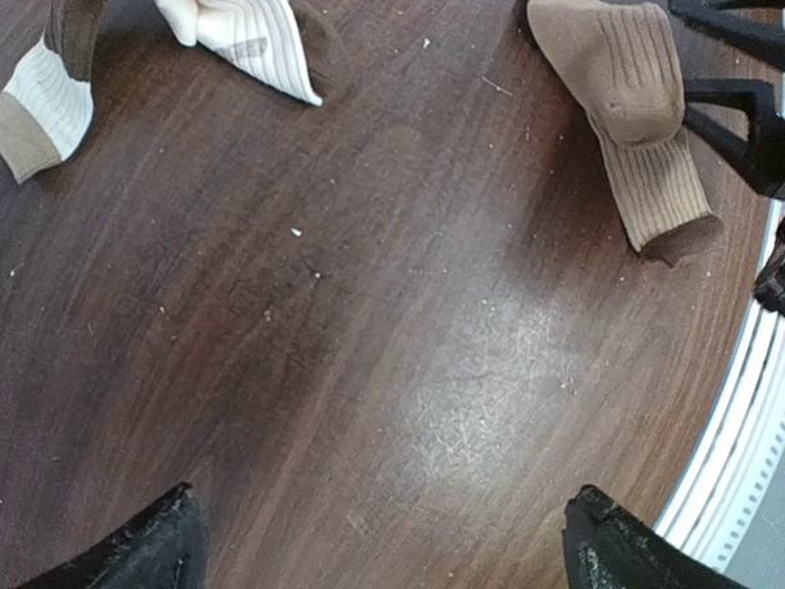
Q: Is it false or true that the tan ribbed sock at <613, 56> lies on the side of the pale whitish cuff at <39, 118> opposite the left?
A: true
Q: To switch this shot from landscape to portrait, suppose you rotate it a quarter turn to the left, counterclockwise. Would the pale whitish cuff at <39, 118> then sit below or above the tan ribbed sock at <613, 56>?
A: below
